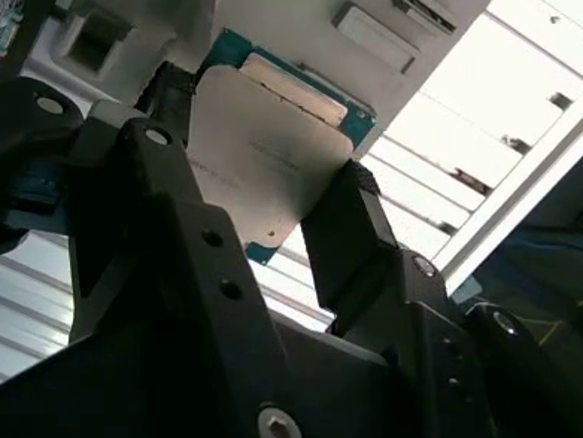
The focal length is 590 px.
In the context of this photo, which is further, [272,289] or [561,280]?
[561,280]

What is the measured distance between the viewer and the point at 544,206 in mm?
1387

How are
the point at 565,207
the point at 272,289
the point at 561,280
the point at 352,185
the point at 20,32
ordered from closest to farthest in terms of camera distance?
1. the point at 352,185
2. the point at 20,32
3. the point at 272,289
4. the point at 565,207
5. the point at 561,280

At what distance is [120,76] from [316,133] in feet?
0.852

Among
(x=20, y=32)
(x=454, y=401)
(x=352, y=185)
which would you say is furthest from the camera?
(x=20, y=32)

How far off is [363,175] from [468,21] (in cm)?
26.4

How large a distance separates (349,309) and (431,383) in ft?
0.139

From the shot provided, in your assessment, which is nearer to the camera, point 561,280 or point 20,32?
point 20,32

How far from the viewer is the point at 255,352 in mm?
73

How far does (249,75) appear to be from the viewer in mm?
140

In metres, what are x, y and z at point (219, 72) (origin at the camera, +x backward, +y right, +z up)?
(-0.137, -0.017, 0.035)

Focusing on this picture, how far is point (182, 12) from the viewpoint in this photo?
35.2 centimetres

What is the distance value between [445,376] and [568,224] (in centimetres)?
145.0

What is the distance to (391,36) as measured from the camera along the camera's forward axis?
1.190ft

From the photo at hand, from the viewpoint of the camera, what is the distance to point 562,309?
1.543 meters

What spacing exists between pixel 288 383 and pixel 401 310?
0.142 feet

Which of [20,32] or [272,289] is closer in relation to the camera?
[20,32]

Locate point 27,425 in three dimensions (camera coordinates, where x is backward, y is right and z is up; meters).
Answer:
(-0.059, -0.027, -0.021)

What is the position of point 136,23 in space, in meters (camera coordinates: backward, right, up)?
(-0.351, -0.096, 0.122)

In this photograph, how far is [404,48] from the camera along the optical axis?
1.207 feet

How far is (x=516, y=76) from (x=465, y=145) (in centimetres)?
5.6

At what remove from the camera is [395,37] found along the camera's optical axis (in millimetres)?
364

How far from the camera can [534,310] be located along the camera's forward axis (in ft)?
5.039
